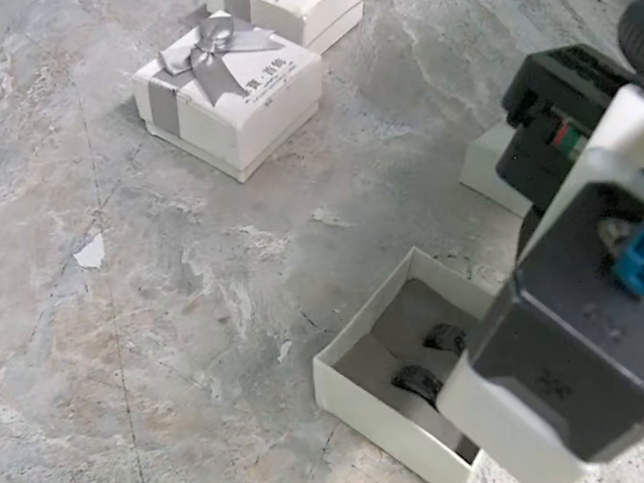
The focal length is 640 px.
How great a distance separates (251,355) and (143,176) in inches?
5.05

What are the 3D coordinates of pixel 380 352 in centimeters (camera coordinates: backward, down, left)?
(-26.9, 4.5, -2.4)

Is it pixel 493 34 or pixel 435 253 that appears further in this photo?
pixel 493 34

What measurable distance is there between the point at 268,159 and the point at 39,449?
0.188 meters

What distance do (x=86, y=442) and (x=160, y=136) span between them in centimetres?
18.0

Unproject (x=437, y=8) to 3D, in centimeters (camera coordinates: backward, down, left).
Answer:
(-47.3, -14.7, -7.9)

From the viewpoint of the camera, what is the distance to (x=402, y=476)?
248mm

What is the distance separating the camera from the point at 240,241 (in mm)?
330

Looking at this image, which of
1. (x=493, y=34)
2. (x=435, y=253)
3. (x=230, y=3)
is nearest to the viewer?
(x=435, y=253)

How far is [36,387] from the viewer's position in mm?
274

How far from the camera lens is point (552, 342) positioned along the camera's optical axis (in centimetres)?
10.5

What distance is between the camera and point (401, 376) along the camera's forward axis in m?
0.258

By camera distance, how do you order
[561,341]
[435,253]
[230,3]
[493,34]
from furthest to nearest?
1. [493,34]
2. [230,3]
3. [435,253]
4. [561,341]

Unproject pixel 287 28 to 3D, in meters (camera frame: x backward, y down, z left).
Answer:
(-0.409, -0.117, 0.021)

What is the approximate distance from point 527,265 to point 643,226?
20 millimetres

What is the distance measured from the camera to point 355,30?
0.453 m

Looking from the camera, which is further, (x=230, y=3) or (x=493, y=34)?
(x=493, y=34)

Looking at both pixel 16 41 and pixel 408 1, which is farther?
pixel 408 1

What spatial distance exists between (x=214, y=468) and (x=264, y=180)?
159mm

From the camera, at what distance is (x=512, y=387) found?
115 millimetres

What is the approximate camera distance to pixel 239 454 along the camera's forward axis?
0.833ft

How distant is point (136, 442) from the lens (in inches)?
10.12
